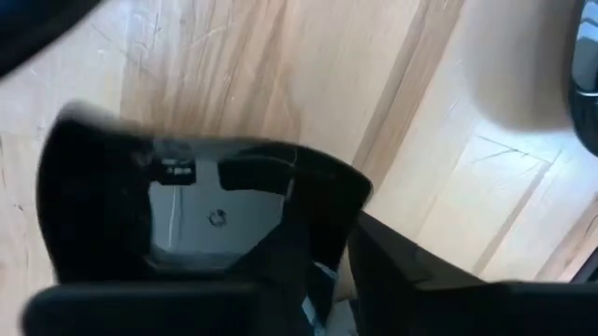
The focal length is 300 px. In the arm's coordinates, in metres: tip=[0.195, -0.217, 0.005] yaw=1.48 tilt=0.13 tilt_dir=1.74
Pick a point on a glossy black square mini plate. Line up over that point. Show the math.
Glossy black square mini plate: at (187, 211)
Spot straight below the gripper: (327, 219)
Error right in the picture ≈ -0.052 m
Error up in the picture ≈ 0.004 m
Picture right, in the arm's axes = (cos(yaw), sin(yaw)) = (cos(1.48), sin(1.48)) = (0.091, 0.996)
Picture up, in the arm's axes = (-sin(yaw), cos(yaw)) = (-0.996, 0.091)
Move = error right · picture right + error up · picture up = -0.052 · (0.091, 0.996) + 0.004 · (-0.996, 0.091) = (-0.009, -0.051) m
New position = tip + move = (0.195, -0.217) + (-0.009, -0.051) = (0.186, -0.268) m
Length of the move = √((-0.009)² + (-0.051)²) = 0.052 m
Already lined up (within 0.02 m)? 0.052 ≥ 0.02, so no
